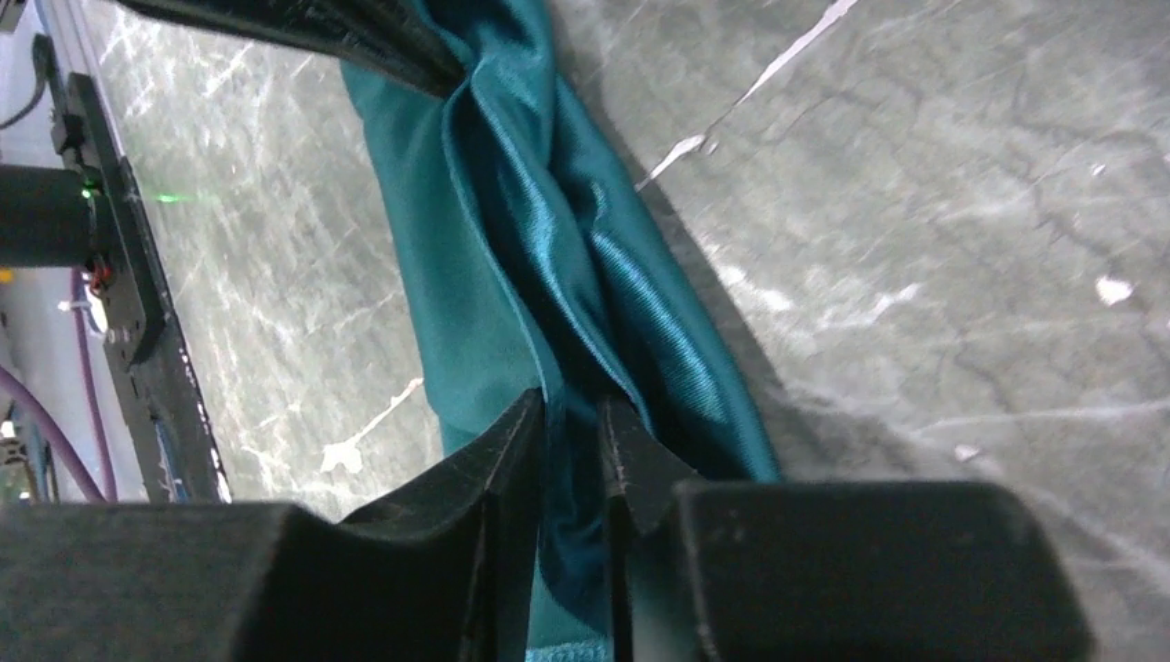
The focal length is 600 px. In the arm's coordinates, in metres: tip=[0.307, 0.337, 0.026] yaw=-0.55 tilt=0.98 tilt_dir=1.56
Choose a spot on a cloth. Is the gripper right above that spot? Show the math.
Cloth: pixel (558, 309)
Spot straight below the gripper: (572, 403)
Error right in the picture ≈ -0.002 m
Error up in the picture ≈ 0.023 m
Picture right, in the arm's axes = (cos(yaw), sin(yaw)) = (cos(-0.55), sin(-0.55)) = (0.853, -0.523)
Picture up, in the arm's axes = (-sin(yaw), cos(yaw)) = (0.523, 0.853)
Move = error right × picture right + error up × picture up = -0.002 × (0.853, -0.523) + 0.023 × (0.523, 0.853) = (0.010, 0.021) m
Goal = tip + move = (0.307, 0.337) + (0.010, 0.021) = (0.317, 0.358) m
Length of the move = √(0.010² + 0.021²) = 0.023 m
Lined up (within 0.02 m)? 0.023 ≥ 0.02, so no
